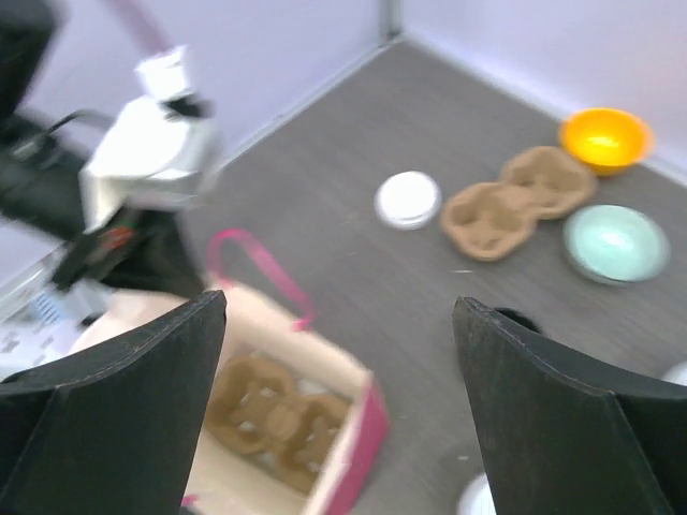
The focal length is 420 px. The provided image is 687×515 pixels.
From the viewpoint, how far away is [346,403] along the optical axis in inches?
19.48

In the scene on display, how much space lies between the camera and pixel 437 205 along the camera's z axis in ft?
2.123

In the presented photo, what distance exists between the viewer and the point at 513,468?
99 millimetres

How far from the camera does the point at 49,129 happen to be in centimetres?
24.0

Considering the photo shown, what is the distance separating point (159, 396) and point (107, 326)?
10.70 inches

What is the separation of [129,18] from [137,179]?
1.638ft

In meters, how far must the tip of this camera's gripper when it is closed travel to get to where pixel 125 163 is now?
0.127

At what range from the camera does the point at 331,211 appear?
26.37 inches

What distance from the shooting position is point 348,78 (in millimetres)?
816

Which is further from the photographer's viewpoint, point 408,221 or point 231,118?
point 231,118

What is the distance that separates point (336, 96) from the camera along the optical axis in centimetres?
79.7

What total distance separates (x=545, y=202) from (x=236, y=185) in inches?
19.36

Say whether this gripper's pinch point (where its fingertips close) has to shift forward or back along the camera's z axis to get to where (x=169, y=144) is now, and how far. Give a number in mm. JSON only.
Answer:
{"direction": "forward", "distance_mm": 50}

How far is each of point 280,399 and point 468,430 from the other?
0.741 feet

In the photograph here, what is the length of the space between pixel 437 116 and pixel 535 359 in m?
0.712

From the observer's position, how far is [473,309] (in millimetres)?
129

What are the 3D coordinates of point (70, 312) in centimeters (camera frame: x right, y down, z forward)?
(-40.2, 8.2, 60.8)

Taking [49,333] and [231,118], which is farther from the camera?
[231,118]

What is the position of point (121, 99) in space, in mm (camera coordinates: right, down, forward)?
(-331, -234, 617)

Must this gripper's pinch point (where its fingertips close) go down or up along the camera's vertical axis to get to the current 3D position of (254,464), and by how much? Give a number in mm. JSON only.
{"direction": "down", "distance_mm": 214}

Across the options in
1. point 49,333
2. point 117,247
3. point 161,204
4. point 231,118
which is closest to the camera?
point 161,204

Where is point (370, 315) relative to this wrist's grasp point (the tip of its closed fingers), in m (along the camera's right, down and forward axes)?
(0.038, 0.063, 0.427)

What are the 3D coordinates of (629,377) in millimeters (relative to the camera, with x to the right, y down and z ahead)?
(54, 23, 79)

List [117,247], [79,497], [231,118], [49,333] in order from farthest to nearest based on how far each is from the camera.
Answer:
1. [231,118]
2. [49,333]
3. [117,247]
4. [79,497]

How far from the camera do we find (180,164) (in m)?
0.197

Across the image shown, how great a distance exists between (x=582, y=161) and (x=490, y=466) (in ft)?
1.989

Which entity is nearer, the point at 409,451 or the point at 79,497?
the point at 79,497
